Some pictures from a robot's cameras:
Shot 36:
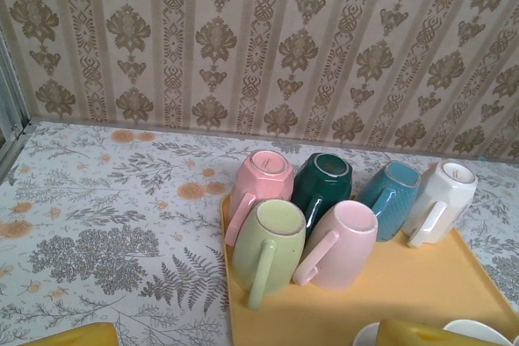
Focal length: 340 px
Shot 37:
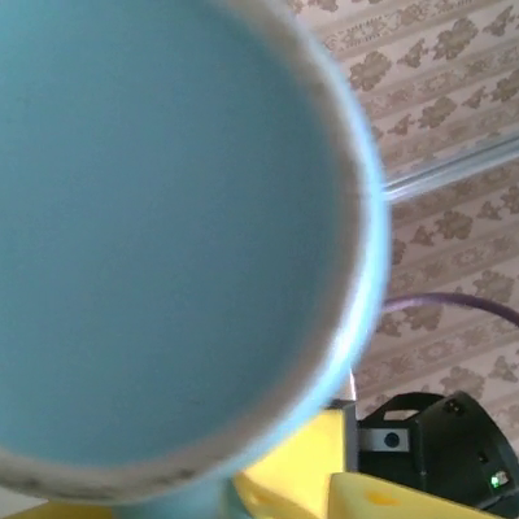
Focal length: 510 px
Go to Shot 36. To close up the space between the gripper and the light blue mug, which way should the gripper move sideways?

right

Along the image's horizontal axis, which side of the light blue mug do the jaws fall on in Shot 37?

right

